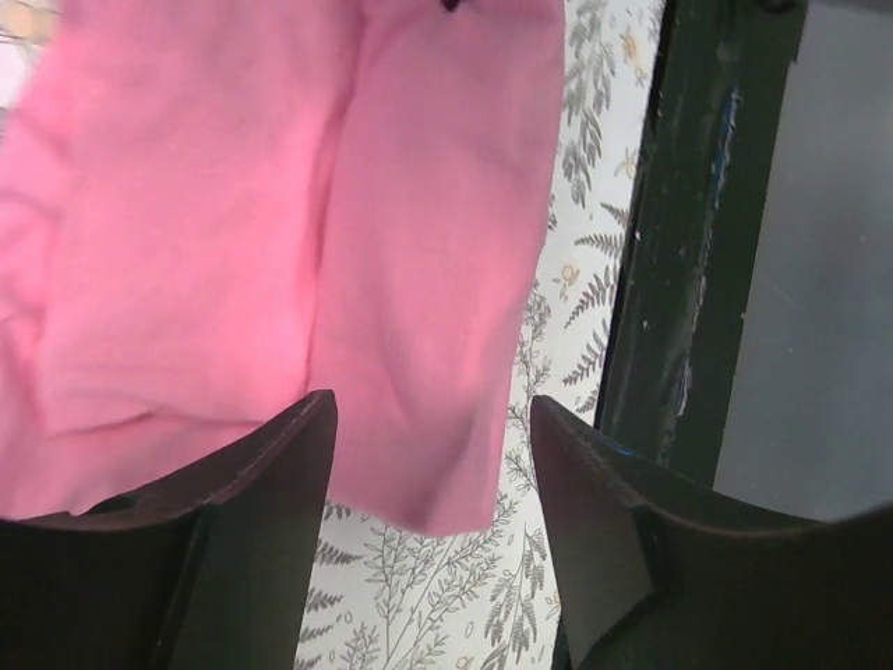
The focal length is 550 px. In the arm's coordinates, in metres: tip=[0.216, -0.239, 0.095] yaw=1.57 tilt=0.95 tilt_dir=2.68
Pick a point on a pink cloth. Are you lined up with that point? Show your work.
Pink cloth: pixel (274, 201)
Where the gripper would land if lowered straight down: (351, 381)
Gap right in the image ≈ -0.021 m
Gap up in the image ≈ 0.065 m
Image right, in the arm's axes = (cos(yaw), sin(yaw)) = (cos(1.57), sin(1.57)) = (0.001, 1.000)
Image up, in the arm's axes = (-sin(yaw), cos(yaw)) = (-1.000, 0.001)
Move = gap right × image right + gap up × image up = -0.021 × (0.001, 1.000) + 0.065 × (-1.000, 0.001) = (-0.065, -0.021) m
New position = tip + move = (0.216, -0.239) + (-0.065, -0.021) = (0.151, -0.260) m
Distance to move = √((-0.065)² + (-0.021)²) = 0.068 m
Lined up (within 0.02 m)? 0.068 ≥ 0.02, so no
